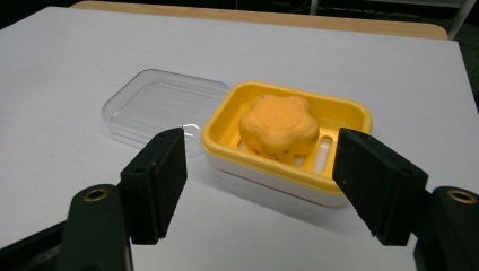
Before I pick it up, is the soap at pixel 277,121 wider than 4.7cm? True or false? True.
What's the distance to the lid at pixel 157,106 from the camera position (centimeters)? 29.1cm.
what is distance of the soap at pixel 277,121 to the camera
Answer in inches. 7.6in.
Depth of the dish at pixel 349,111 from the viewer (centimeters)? 21.5cm.
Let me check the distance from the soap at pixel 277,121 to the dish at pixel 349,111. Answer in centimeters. 7.1cm.
